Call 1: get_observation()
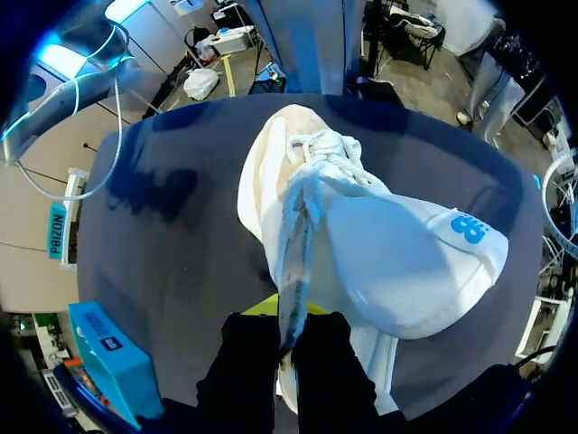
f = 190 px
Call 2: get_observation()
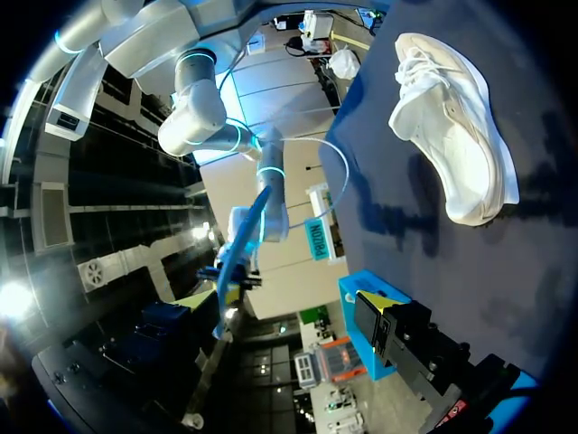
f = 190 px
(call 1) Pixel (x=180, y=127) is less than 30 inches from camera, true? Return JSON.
{"estimate": true}

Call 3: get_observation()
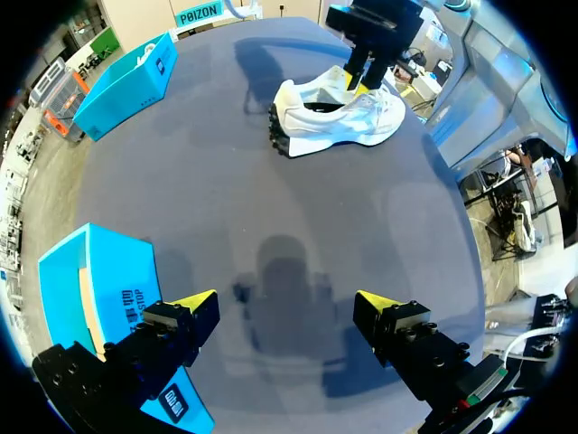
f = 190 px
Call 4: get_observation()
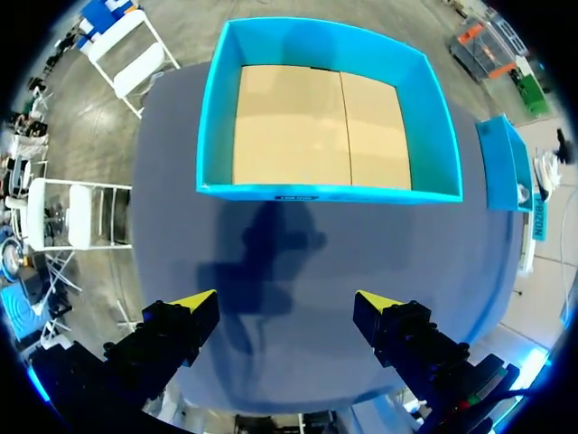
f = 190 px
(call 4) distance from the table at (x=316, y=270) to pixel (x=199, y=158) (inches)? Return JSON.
{"estimate_in": 10.5}

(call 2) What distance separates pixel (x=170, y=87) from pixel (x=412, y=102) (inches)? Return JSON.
{"estimate_in": 26.5}

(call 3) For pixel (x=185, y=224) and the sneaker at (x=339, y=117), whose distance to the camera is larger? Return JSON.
{"estimate": "pixel (x=185, y=224)"}

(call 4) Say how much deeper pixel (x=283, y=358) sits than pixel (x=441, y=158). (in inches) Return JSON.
{"estimate_in": 4.3}

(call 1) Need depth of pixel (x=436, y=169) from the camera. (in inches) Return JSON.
{"estimate_in": 9.4}

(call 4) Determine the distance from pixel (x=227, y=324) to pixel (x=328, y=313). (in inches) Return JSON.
{"estimate_in": 8.1}

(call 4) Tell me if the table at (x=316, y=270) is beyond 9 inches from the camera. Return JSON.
{"estimate": true}

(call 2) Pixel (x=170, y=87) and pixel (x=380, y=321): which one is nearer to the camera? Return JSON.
{"estimate": "pixel (x=380, y=321)"}

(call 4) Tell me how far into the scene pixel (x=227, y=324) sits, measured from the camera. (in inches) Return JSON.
{"estimate_in": 13.2}

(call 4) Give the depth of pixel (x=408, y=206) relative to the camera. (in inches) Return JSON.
{"estimate_in": 13.5}

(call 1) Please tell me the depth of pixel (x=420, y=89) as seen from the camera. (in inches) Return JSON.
{"estimate_in": 39.4}

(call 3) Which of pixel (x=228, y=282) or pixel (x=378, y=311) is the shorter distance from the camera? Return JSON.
{"estimate": "pixel (x=378, y=311)"}

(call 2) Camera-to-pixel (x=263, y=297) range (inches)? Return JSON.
{"estimate_in": 104.2}

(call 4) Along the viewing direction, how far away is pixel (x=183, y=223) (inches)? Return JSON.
{"estimate_in": 12.5}

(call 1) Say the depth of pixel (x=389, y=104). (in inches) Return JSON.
{"estimate_in": 10.6}

